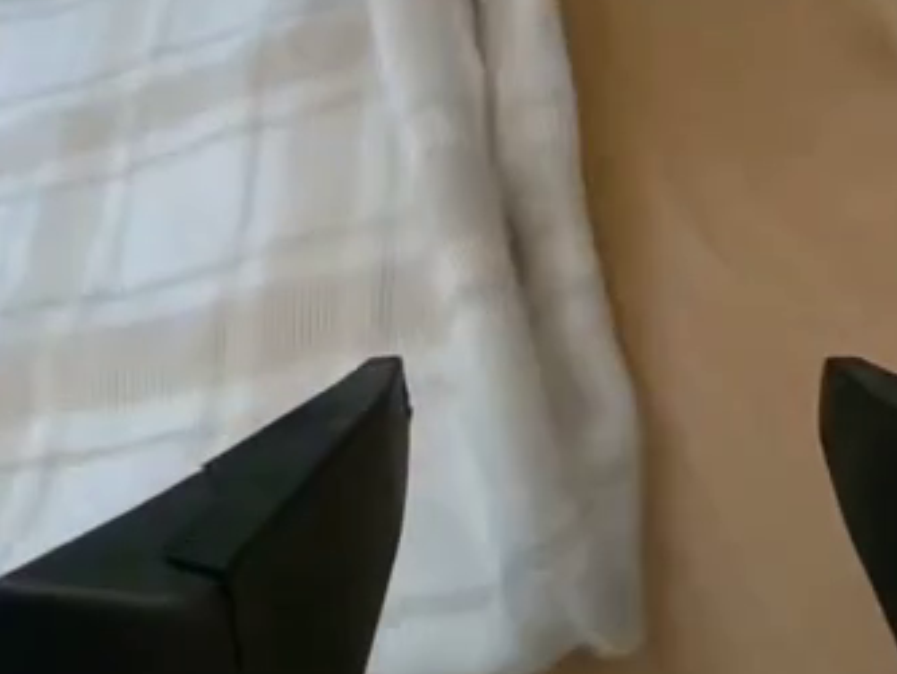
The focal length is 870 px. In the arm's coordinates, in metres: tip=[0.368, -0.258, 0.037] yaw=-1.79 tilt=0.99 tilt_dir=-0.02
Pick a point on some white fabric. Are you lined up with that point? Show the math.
White fabric: pixel (167, 173)
Going straight down, the gripper lands at: (677, 528)
Gap right in the picture ≈ -0.123 m
Gap up in the picture ≈ 0.101 m
Picture right, in the arm's axes = (cos(yaw), sin(yaw)) = (cos(-1.79), sin(-1.79)) = (-0.217, -0.976)
Picture up, in the arm's axes = (-sin(yaw), cos(yaw)) = (0.976, -0.217)
Move = gap right × picture right + gap up × picture up = -0.123 × (-0.217, -0.976) + 0.101 × (0.976, -0.217) = (0.125, 0.098) m
Goal = tip + move = (0.368, -0.258) + (0.125, 0.098) = (0.493, -0.160) m
Length of the move = √(0.125² + 0.098²) = 0.159 m
Lined up (within 0.02 m)? 0.159 ≥ 0.02, so no
